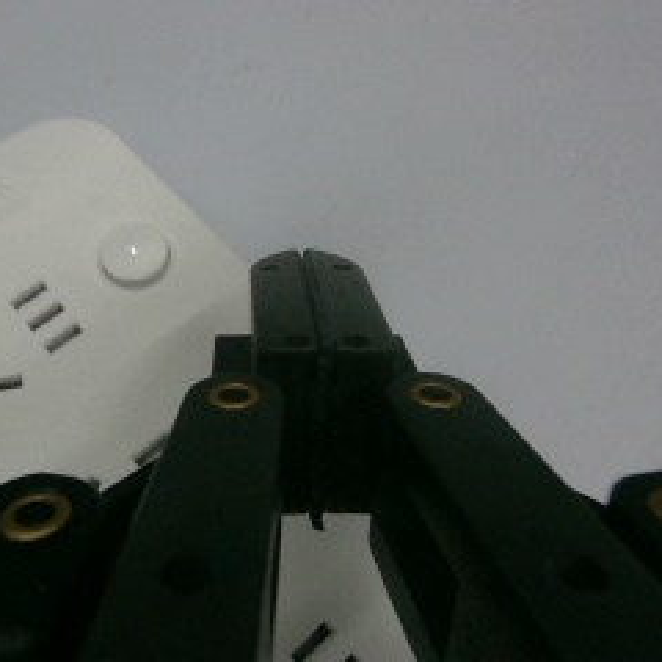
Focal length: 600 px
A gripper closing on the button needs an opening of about 15mm.
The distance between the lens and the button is 128mm.
